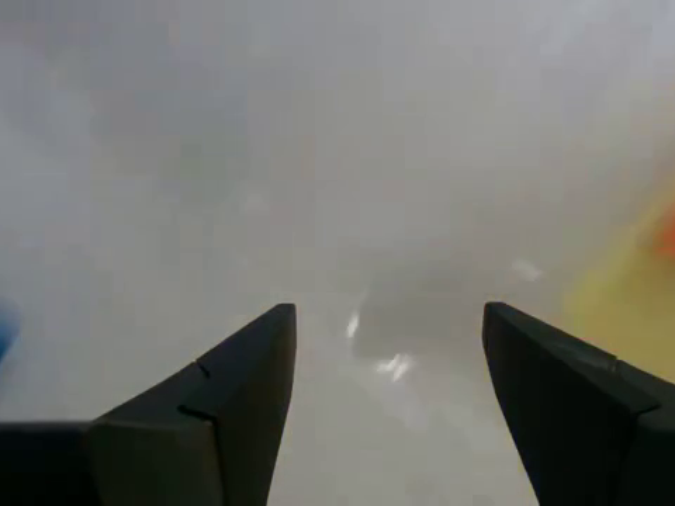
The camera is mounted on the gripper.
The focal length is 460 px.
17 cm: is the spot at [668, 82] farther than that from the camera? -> Yes
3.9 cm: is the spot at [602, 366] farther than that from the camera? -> Yes
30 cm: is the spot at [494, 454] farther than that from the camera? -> No
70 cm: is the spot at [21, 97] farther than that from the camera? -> No
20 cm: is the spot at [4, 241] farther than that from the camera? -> Yes
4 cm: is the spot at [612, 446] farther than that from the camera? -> Yes
